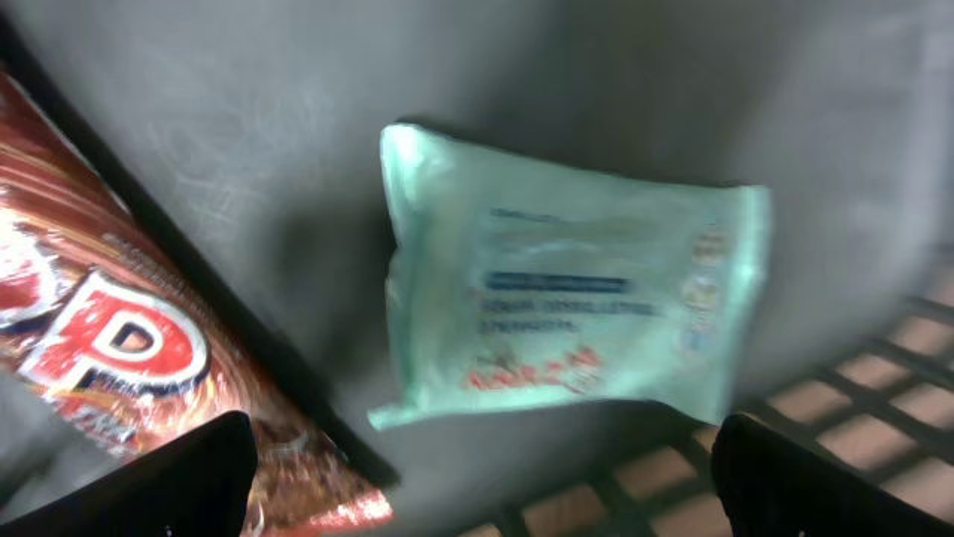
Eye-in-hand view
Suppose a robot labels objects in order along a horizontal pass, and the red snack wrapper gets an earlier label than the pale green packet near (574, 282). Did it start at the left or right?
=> left
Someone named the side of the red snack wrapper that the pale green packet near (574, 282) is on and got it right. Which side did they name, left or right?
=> right
